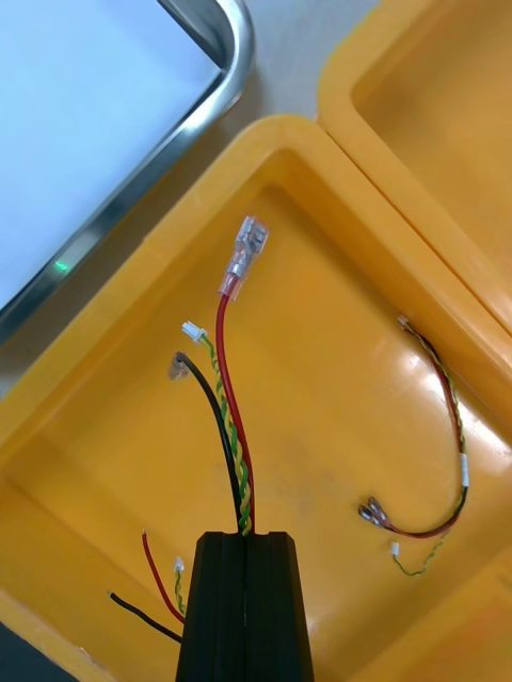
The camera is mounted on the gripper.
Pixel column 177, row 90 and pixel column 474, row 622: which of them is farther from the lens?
pixel column 474, row 622
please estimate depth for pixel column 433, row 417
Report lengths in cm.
28.2 centimetres
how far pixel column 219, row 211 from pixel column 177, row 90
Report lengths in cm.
10.1 centimetres
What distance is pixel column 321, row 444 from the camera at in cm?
28.4 centimetres
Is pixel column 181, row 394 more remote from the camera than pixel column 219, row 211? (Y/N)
Y
